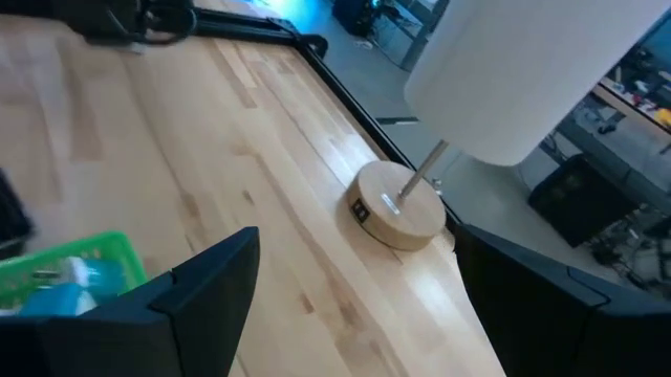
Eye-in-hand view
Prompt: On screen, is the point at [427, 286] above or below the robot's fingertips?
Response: below

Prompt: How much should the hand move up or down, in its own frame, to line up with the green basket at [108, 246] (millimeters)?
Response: down: 78

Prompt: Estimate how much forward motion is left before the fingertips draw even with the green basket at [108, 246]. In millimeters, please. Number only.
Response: 128

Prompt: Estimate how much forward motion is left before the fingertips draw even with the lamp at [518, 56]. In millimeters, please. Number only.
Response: 203

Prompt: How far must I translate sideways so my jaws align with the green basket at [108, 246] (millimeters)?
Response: left: 181

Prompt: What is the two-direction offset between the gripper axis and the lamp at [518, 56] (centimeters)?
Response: right: 14.1 and up: 5.8

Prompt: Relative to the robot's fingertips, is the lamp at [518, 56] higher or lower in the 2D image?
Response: higher

